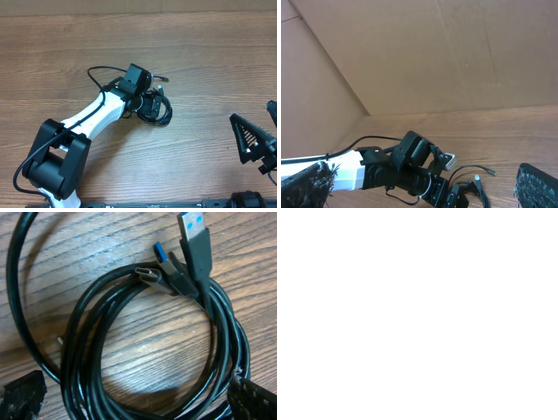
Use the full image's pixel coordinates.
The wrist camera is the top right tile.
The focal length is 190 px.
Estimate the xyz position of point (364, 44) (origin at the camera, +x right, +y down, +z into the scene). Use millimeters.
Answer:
(-253, -275, 869)

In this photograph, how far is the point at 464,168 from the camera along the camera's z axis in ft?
2.03

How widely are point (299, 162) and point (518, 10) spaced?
0.66 m

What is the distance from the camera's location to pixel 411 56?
2.626 ft

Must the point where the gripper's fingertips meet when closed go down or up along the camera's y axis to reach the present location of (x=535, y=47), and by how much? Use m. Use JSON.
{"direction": "up", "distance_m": 0.215}

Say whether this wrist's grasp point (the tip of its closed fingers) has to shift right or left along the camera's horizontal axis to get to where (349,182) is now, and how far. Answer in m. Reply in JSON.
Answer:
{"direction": "left", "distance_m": 0.128}

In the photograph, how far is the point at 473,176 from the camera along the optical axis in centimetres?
58.2

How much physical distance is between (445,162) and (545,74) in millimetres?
460

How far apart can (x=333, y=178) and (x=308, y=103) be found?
2.580ft

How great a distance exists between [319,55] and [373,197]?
805 mm

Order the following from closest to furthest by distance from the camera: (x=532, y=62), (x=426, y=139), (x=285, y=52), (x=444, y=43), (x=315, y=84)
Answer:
(x=426, y=139) < (x=532, y=62) < (x=444, y=43) < (x=285, y=52) < (x=315, y=84)

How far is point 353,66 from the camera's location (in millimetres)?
1001

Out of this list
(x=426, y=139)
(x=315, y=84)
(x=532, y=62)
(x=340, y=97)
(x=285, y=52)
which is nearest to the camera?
(x=426, y=139)

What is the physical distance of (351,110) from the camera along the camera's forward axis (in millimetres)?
1188

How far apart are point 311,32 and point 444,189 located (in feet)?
3.41

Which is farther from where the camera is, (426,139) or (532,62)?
(532,62)

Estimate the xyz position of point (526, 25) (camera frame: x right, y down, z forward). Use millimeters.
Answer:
(325, -237, 550)

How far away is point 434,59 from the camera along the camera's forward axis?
76.3 centimetres

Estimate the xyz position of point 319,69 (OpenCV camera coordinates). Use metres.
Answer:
(-0.546, -0.188, 1.038)

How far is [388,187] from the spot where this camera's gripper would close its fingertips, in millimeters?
329

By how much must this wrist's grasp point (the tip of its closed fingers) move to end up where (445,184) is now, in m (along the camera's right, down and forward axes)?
(0.057, 0.153, 0.340)

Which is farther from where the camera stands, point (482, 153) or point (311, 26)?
point (311, 26)

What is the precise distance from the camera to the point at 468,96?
80.8 cm

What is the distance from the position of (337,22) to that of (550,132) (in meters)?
0.96

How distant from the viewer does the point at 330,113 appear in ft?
3.51

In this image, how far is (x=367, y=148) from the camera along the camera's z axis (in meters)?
0.41

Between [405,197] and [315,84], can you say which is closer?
[405,197]
